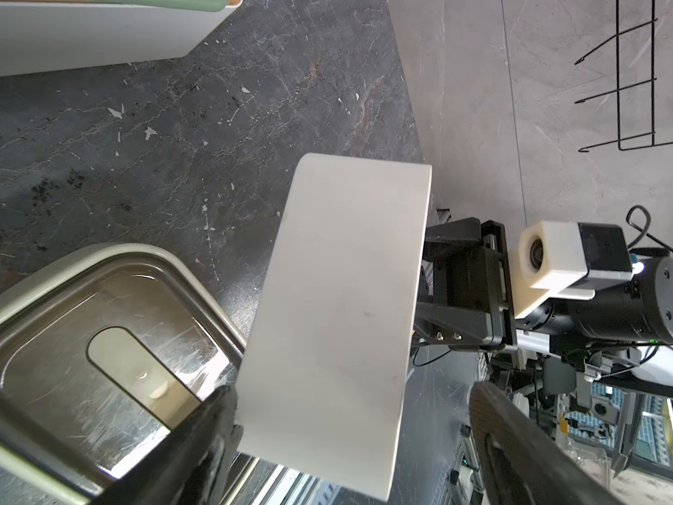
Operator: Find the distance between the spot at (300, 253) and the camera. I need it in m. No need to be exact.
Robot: 0.12 m
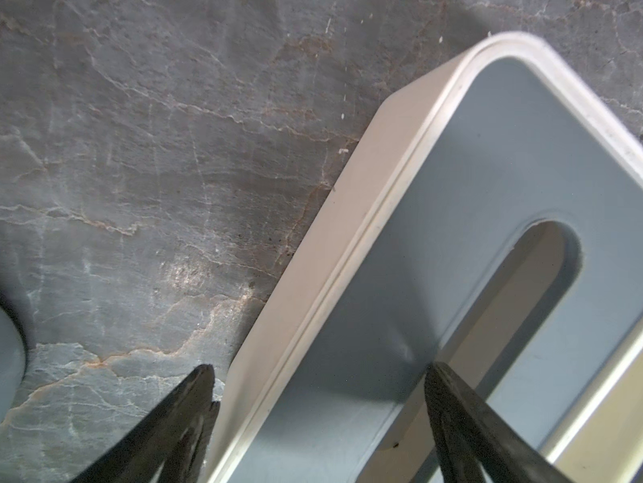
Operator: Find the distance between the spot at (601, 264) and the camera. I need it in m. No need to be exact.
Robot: 0.09 m
